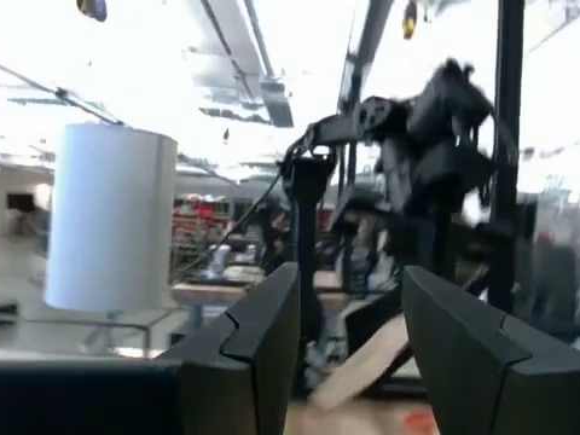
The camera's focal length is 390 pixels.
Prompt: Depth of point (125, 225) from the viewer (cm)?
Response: Maybe 53.9 cm.

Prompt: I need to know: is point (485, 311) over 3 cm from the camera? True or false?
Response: True

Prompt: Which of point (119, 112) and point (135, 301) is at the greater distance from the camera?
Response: Point (119, 112), I'd say.

